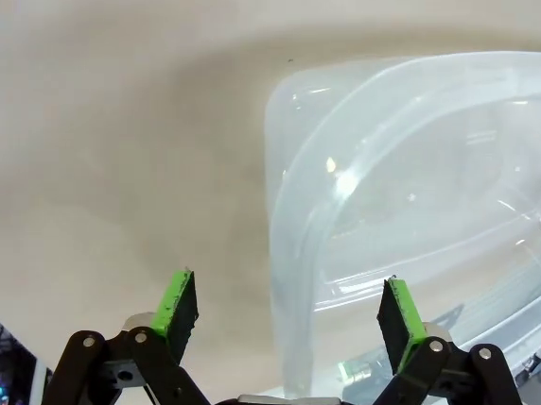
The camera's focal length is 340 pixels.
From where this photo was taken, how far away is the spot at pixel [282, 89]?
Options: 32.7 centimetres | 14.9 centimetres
14.9 centimetres
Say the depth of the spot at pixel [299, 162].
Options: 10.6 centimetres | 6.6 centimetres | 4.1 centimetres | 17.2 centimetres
17.2 centimetres
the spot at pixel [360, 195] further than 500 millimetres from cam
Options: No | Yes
No
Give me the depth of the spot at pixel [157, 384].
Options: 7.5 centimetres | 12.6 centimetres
7.5 centimetres
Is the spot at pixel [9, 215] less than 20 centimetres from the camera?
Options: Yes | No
Yes
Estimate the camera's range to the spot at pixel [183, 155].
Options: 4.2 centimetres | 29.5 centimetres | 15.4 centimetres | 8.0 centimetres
15.4 centimetres
